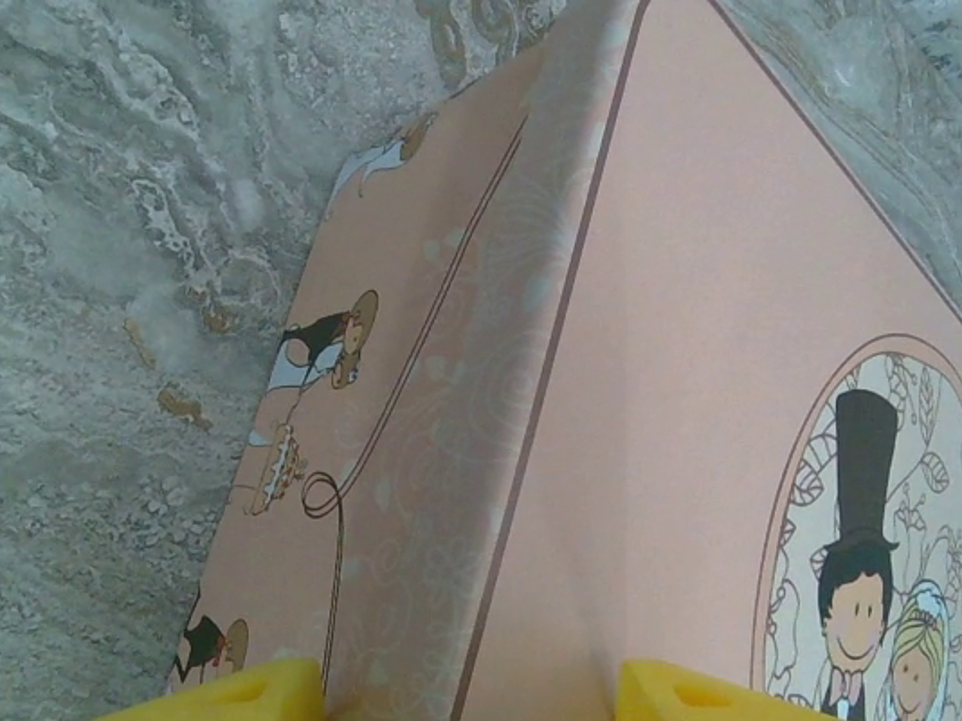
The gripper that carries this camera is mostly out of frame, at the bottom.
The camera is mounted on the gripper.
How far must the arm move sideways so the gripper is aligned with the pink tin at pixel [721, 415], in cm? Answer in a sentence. Measured left/right from the fingertips, the pink tin at pixel [721, 415] sits 4.2 cm right.
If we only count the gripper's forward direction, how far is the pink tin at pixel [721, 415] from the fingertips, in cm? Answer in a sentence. The remaining forward travel before the fingers are even with the pink tin at pixel [721, 415] is 3.5 cm.
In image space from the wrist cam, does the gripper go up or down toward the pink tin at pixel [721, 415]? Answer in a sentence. In the camera picture, the jaws need to travel toward the pink tin at pixel [721, 415] by going up.
